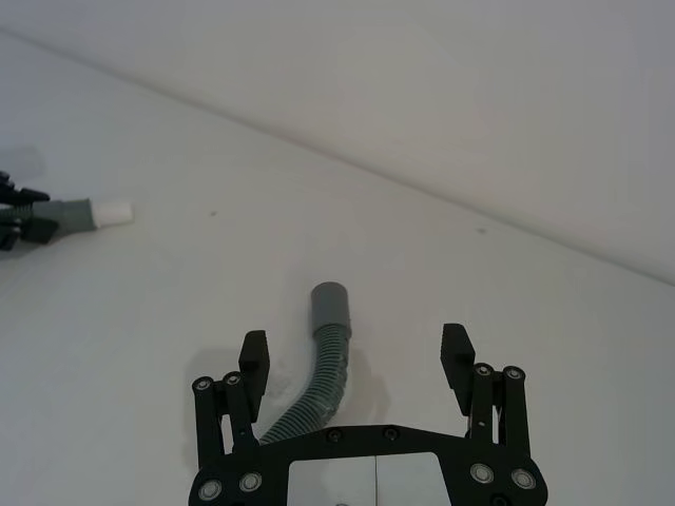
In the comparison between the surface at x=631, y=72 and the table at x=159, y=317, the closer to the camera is the table at x=159, y=317.
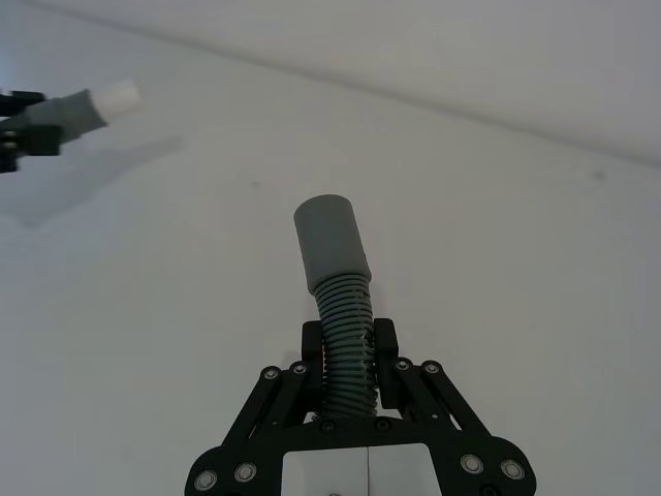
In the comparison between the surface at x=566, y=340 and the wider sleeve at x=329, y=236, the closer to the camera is the wider sleeve at x=329, y=236.
